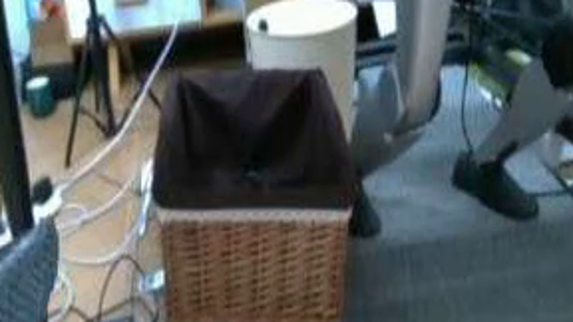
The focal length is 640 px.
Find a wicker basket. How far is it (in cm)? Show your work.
Position in the image: (255, 231)
Endpoints: (166, 273), (345, 273)
Apparent span = 345 − 166 = 179 px
Actual span ≈ 29.1 cm
Distance from the camera = focal length × actual span ÷ apparent span = 640 × 29.1 ÷ 179 = 104.0 cm
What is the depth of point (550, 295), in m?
1.123
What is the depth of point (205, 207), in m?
0.985
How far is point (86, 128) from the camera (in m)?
2.170
